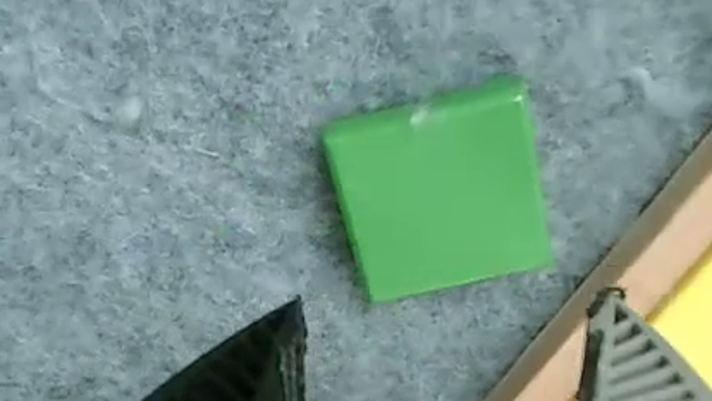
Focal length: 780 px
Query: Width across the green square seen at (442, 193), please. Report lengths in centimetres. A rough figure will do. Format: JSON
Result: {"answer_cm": 4}
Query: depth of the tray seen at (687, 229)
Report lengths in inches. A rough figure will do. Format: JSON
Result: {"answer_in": 6}
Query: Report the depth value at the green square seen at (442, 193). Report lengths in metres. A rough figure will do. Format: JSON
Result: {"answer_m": 0.14}
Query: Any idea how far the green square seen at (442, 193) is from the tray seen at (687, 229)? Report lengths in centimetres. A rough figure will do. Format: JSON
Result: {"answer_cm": 5}
